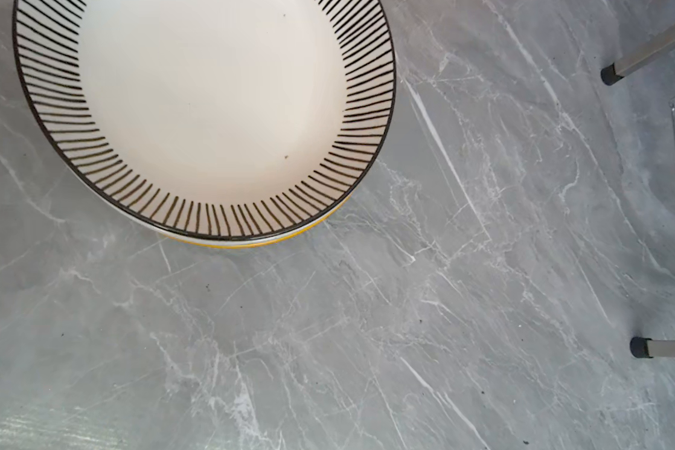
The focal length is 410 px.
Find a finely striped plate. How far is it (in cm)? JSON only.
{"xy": [206, 45], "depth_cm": 26.8}
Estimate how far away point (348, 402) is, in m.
0.268
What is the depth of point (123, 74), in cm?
24.4
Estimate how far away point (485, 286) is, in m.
0.308
